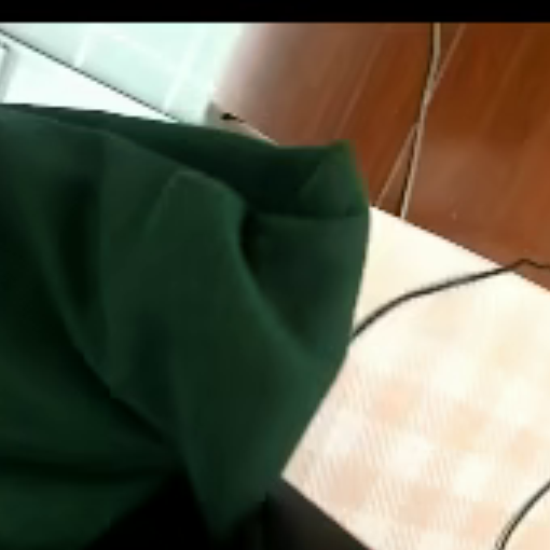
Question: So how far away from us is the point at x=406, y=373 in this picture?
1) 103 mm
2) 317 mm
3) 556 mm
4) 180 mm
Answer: 3)

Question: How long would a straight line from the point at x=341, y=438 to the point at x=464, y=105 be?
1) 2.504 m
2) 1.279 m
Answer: 2)

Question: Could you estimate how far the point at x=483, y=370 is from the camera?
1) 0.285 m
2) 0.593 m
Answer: 2)

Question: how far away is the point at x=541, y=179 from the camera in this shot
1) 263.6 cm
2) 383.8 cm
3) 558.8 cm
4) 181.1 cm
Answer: 4)

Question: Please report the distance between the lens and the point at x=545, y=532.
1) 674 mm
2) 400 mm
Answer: 1)

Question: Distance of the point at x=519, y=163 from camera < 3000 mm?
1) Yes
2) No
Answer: 1)

